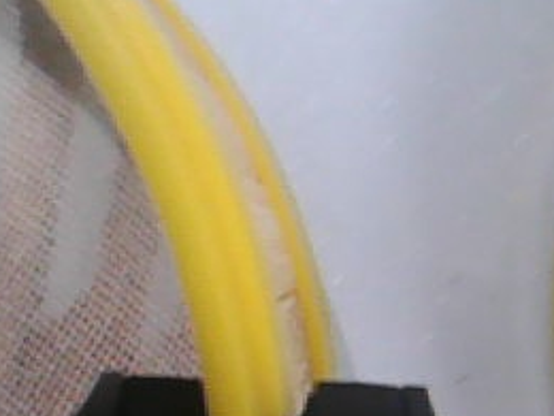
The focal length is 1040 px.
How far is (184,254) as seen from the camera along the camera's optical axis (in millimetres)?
105

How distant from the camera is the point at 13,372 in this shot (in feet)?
0.515

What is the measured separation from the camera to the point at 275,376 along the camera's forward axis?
10.7cm

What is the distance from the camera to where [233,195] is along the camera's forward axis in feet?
0.353

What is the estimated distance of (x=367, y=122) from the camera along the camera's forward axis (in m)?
0.221

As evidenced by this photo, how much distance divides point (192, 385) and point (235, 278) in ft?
0.049

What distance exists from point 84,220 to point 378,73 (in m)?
0.090

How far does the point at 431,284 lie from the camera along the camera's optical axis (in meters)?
0.219

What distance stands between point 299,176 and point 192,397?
11.5 centimetres

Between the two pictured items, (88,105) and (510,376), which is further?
(510,376)

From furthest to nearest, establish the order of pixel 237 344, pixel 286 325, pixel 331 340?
pixel 331 340 > pixel 286 325 > pixel 237 344

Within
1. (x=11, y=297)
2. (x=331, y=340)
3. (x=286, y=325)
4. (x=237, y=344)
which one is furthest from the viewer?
(x=331, y=340)

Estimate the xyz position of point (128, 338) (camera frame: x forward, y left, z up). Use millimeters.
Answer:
(151, 22, -19)

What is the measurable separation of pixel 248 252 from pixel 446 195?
12.0 centimetres

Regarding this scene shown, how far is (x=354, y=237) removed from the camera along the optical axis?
0.720 feet

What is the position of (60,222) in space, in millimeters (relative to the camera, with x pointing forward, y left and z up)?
(155, 32, -2)

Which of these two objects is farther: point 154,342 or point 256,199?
point 256,199

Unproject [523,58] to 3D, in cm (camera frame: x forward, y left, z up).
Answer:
(22.2, -5.2, 3.1)

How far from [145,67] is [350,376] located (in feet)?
0.404

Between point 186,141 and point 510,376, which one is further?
point 510,376

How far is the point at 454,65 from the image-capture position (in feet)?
0.729

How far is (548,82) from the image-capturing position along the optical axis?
0.222m

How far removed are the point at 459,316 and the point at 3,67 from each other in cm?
10.9
